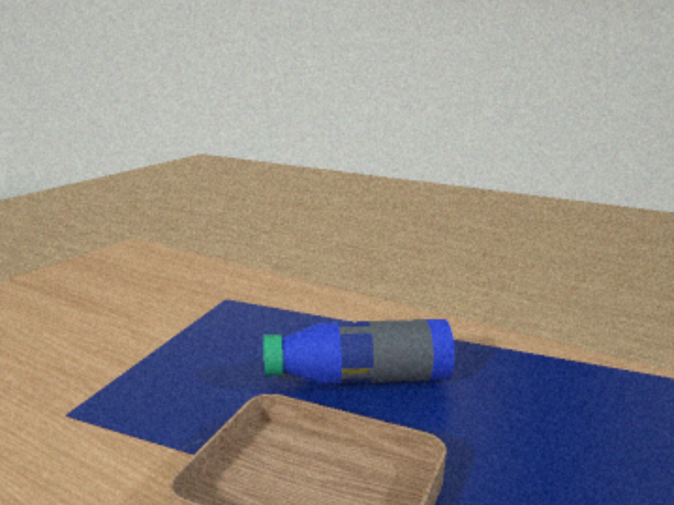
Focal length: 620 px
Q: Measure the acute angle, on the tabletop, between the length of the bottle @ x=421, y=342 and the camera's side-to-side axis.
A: 6°.
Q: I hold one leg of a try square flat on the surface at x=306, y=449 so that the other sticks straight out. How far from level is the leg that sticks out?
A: 90°.
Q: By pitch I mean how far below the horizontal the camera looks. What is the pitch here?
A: 19°.
